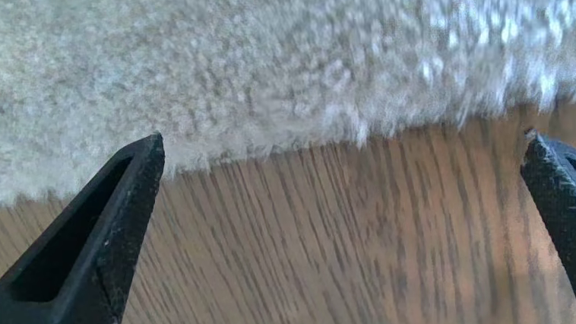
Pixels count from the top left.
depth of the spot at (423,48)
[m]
~0.125 metres
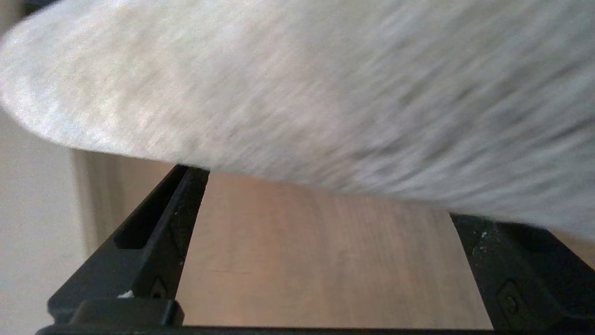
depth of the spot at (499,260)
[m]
~0.078 metres
